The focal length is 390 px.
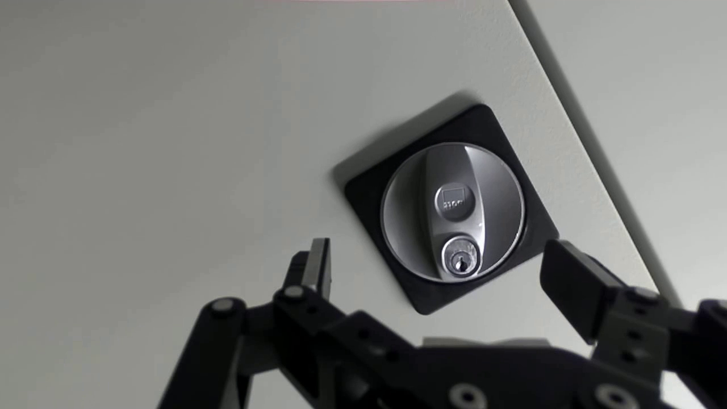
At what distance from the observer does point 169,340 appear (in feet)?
0.73

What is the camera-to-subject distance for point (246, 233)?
0.21 m

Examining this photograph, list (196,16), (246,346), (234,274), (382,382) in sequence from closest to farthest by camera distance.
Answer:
(382,382)
(246,346)
(196,16)
(234,274)

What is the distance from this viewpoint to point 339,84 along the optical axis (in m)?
0.20

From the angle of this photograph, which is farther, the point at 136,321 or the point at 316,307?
the point at 136,321

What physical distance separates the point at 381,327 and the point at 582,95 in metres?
0.17

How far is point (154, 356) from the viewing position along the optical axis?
22.3cm

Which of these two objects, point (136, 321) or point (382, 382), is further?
point (136, 321)

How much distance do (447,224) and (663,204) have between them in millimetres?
118

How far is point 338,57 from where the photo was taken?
0.20 m

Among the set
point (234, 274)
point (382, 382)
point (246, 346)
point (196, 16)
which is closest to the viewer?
point (382, 382)

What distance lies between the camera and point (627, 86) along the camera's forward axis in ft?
0.65

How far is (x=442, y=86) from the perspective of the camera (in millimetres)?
197

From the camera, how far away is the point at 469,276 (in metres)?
0.20

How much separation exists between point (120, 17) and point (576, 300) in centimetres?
23.9

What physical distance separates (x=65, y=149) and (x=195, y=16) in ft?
0.32

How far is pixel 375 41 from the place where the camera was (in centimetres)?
19.4

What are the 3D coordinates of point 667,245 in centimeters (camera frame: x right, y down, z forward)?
(16.7, 2.3, 21.0)

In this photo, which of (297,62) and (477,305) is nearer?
(297,62)

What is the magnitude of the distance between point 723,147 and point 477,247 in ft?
0.46

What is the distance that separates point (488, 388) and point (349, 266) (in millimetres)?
144

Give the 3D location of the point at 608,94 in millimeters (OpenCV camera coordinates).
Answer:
(127, -56, 197)

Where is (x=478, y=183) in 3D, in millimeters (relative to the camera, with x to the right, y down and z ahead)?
(61, -11, 197)
